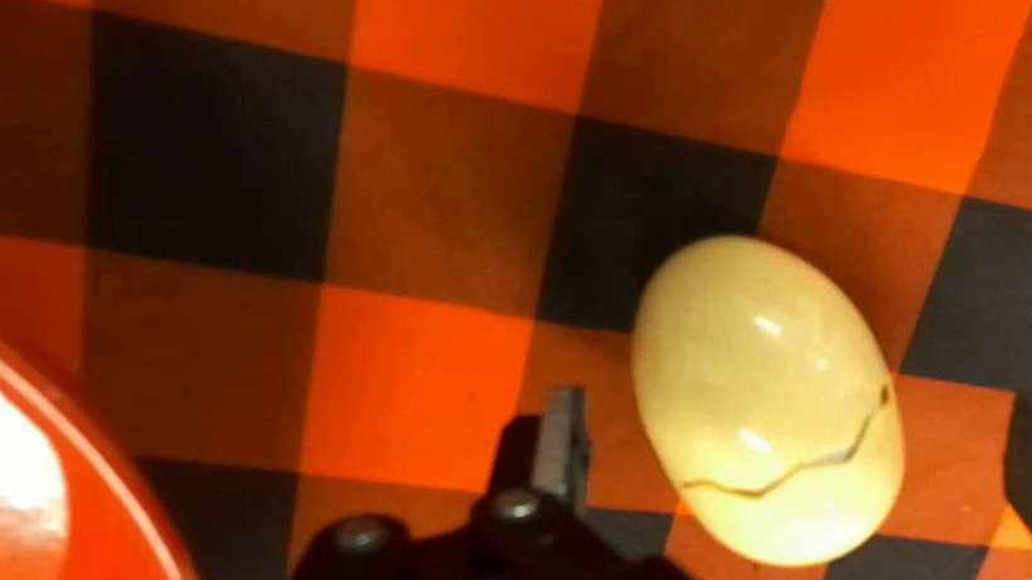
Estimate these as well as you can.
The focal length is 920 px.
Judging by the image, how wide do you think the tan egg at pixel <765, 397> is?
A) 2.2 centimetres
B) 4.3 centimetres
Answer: B
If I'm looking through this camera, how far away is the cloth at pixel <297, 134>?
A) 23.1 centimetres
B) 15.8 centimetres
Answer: B
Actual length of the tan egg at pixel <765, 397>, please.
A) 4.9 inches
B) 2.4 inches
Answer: B
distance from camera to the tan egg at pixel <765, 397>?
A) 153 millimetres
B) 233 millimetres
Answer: A
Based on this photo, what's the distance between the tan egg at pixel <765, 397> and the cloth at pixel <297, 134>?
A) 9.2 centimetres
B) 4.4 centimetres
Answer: A
